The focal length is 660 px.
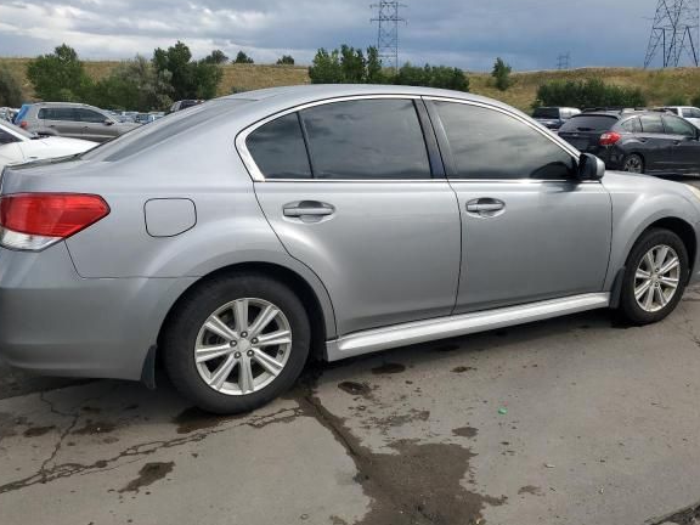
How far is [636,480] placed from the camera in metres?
2.81

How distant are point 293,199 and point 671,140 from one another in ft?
43.8

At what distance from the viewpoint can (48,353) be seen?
295 cm

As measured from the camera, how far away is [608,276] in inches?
173

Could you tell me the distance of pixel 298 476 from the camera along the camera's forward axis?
2.83 metres

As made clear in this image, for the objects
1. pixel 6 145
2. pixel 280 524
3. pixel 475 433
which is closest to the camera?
pixel 280 524

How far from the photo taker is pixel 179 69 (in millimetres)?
61651

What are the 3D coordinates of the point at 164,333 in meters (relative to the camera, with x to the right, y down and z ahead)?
(-0.87, 0.34, 3.12)

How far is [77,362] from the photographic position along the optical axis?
2990 mm

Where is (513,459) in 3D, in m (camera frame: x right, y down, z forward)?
(0.74, 0.89, 2.97)

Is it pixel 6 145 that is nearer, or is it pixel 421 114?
pixel 421 114

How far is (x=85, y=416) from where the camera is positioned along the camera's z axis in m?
3.39

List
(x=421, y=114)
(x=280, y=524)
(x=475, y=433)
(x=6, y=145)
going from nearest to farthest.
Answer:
1. (x=280, y=524)
2. (x=475, y=433)
3. (x=421, y=114)
4. (x=6, y=145)

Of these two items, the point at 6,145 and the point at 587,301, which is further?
the point at 6,145

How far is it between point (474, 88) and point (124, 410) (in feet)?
244

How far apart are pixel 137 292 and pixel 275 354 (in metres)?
0.80

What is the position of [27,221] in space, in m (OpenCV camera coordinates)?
(-1.43, -0.18, 2.93)

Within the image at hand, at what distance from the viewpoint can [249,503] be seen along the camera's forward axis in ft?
8.64

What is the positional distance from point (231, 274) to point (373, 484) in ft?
3.87

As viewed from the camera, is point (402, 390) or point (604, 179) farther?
point (604, 179)

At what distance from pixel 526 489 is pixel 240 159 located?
1998mm

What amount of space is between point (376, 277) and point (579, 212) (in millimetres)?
1517

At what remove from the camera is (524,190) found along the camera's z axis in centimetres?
399
